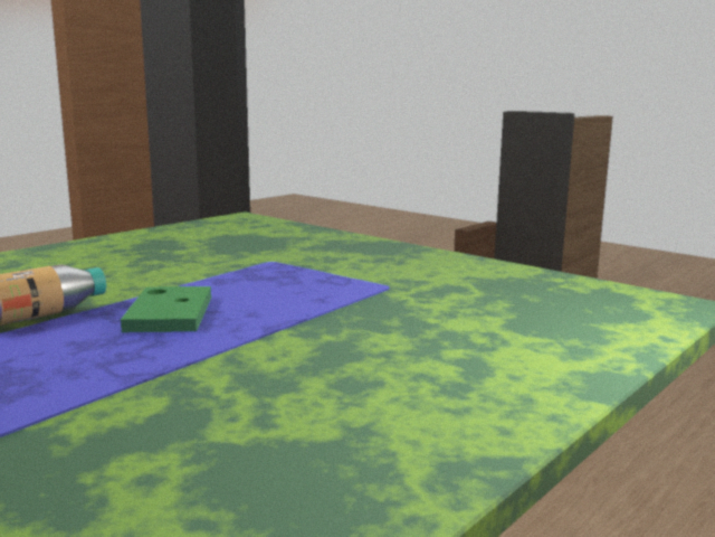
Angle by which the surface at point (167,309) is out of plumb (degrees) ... 90
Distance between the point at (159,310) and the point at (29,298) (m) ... 0.127
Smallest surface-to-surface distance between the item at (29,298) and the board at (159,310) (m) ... 0.037
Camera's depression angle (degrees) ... 15
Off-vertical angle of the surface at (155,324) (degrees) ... 3
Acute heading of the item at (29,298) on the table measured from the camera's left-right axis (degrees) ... 44
